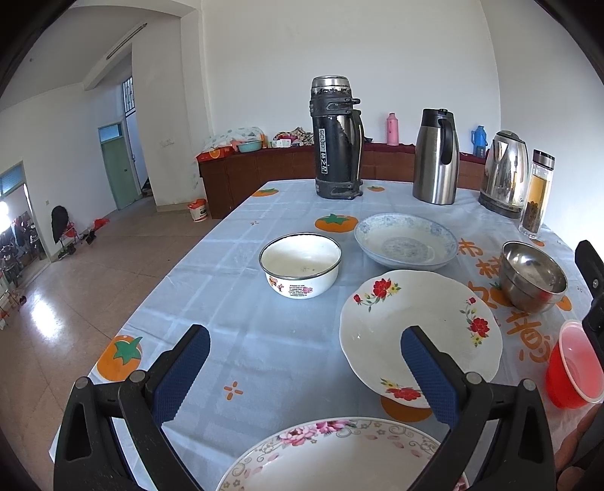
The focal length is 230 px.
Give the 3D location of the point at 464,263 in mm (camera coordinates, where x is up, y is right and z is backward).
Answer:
(-6, 261, -313)

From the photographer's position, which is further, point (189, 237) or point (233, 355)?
point (189, 237)

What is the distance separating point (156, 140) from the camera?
272.9 centimetres

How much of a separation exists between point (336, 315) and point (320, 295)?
0.124ft

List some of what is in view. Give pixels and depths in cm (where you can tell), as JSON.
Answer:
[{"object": "electric kettle", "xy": [504, 173]}, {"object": "glass tea bottle", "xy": [536, 194]}, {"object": "pink-flowered plate", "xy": [340, 457], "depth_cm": 12.4}, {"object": "white enamel bowl", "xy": [300, 264], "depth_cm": 34.1}, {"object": "steel carafe", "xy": [436, 156], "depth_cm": 47.2}, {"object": "red plastic bowl", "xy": [574, 365]}]

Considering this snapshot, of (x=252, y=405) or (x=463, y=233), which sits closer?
(x=252, y=405)

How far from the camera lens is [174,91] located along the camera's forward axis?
2.225 m

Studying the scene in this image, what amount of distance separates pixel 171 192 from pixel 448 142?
3803mm

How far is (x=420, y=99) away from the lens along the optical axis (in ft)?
5.886

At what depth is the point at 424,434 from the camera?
111 millimetres

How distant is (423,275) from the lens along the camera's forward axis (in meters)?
0.261

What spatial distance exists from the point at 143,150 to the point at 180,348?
4.278 m

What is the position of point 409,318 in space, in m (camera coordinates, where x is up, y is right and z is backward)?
(-0.067, 0.121, -0.243)

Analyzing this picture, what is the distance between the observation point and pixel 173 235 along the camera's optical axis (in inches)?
99.03

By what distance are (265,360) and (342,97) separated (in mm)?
550

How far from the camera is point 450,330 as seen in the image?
217mm

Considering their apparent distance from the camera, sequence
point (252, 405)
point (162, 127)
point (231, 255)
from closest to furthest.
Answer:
point (252, 405) → point (231, 255) → point (162, 127)

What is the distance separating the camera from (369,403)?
0.548 feet
